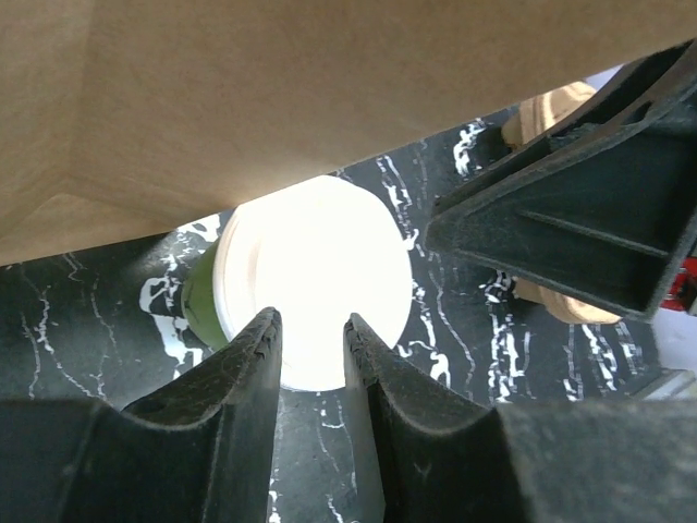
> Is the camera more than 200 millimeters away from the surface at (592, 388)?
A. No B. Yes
B
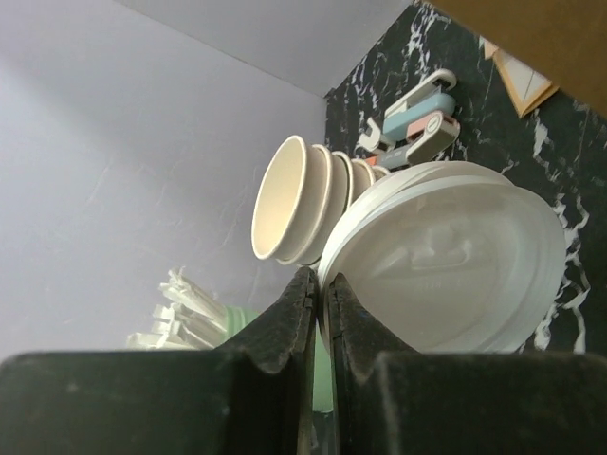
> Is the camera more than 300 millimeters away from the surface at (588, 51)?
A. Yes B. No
B
